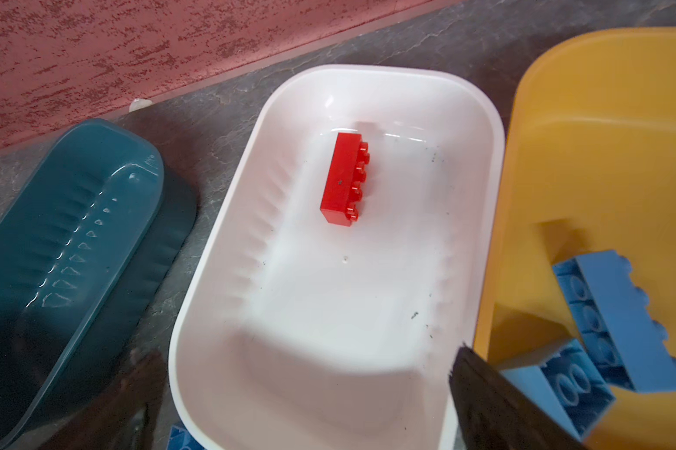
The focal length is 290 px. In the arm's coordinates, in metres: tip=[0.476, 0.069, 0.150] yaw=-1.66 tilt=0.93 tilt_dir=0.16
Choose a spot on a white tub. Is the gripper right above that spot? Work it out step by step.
White tub: at (325, 322)
Where the gripper would land: (359, 353)
Error right in the picture: about -0.024 m
Error up in the picture: about 0.019 m
Picture right, in the arm's axes = (cos(yaw), sin(yaw)) = (cos(-1.66), sin(-1.66)) = (-0.089, -0.996)
Picture up, in the arm's axes = (-sin(yaw), cos(yaw)) = (0.996, -0.089)
Move = error right * picture right + error up * picture up = -0.024 * (-0.089, -0.996) + 0.019 * (0.996, -0.089) = (0.021, 0.022) m
Target = tip + move = (0.476, 0.069) + (0.021, 0.022) = (0.497, 0.091) m
Length of the move = sqrt(0.021^2 + 0.022^2) = 0.030 m
Lined up (within 0.02 m)? 0.030 >= 0.02, so no
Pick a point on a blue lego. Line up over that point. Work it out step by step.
Blue lego: at (623, 338)
Where the gripper would land: (359, 353)
Error right in the picture: about 0.138 m
Error up in the picture: about 0.007 m
Picture right, in the arm's axes = (cos(yaw), sin(yaw)) = (cos(-1.66), sin(-1.66)) = (-0.089, -0.996)
Picture up, in the arm's axes = (-sin(yaw), cos(yaw)) = (0.996, -0.089)
Move = error right * picture right + error up * picture up = 0.138 * (-0.089, -0.996) + 0.007 * (0.996, -0.089) = (-0.005, -0.138) m
Target = tip + move = (0.476, 0.069) + (-0.005, -0.138) = (0.471, -0.069) m
Length of the move = sqrt((-0.005)^2 + (-0.138)^2) = 0.138 m
Lined up to begin with (within 0.02 m)? 0.138 >= 0.02, so no
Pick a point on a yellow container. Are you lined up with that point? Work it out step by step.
Yellow container: at (614, 167)
Where the gripper would land: (359, 353)
Error right in the picture: about 0.182 m
Error up in the picture: about 0.107 m
Picture right, in the arm's axes = (cos(yaw), sin(yaw)) = (cos(-1.66), sin(-1.66)) = (-0.089, -0.996)
Picture up, in the arm's axes = (-sin(yaw), cos(yaw)) = (0.996, -0.089)
Move = error right * picture right + error up * picture up = 0.182 * (-0.089, -0.996) + 0.107 * (0.996, -0.089) = (0.090, -0.191) m
Target = tip + move = (0.476, 0.069) + (0.090, -0.191) = (0.566, -0.122) m
Length of the move = sqrt(0.090^2 + (-0.191)^2) = 0.211 m
Lined up (within 0.02 m)? 0.211 >= 0.02, so no
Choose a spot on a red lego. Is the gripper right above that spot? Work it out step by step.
Red lego: at (345, 177)
Where the gripper would land: (359, 353)
Error right in the picture: about 0.004 m
Error up in the picture: about 0.113 m
Picture right, in the arm's axes = (cos(yaw), sin(yaw)) = (cos(-1.66), sin(-1.66)) = (-0.089, -0.996)
Picture up, in the arm's axes = (-sin(yaw), cos(yaw)) = (0.996, -0.089)
Move = error right * picture right + error up * picture up = 0.004 * (-0.089, -0.996) + 0.113 * (0.996, -0.089) = (0.112, -0.014) m
Target = tip + move = (0.476, 0.069) + (0.112, -0.014) = (0.588, 0.055) m
Length of the move = sqrt(0.112^2 + (-0.014)^2) = 0.113 m
Lined up (within 0.02 m)? 0.113 >= 0.02, so no
